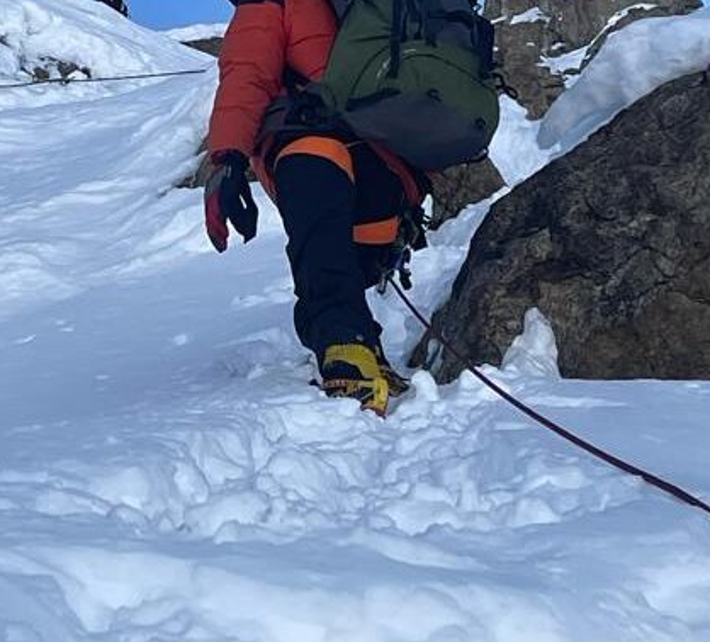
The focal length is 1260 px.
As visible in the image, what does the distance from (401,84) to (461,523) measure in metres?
1.91

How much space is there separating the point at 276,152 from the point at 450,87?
657 mm

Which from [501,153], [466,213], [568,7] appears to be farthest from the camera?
[568,7]

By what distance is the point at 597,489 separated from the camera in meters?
2.99

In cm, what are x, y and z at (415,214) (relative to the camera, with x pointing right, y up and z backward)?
(23, 41, -488)

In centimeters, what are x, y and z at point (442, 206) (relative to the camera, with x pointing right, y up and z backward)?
(61, 81, -896)

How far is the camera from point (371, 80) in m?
4.28

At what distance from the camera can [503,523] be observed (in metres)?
2.85

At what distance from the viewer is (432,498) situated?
3.05 meters

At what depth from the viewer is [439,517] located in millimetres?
2930

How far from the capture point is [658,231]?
4.97 m

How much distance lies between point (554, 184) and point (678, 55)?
963 millimetres

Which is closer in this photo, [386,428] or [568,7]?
[386,428]

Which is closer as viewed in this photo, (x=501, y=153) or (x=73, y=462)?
(x=73, y=462)

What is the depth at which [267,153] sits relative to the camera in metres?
4.53

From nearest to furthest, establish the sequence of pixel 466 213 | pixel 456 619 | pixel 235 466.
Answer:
pixel 456 619 < pixel 235 466 < pixel 466 213

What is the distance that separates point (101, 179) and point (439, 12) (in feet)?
24.1

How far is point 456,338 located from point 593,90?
1866 mm

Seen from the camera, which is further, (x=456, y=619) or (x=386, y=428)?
(x=386, y=428)

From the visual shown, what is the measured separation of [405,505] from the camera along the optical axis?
119 inches

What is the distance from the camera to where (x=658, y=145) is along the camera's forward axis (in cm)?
518

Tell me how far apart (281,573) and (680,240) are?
304cm

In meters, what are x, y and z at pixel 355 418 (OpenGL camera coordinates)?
(0.00, -0.30, -3.92)
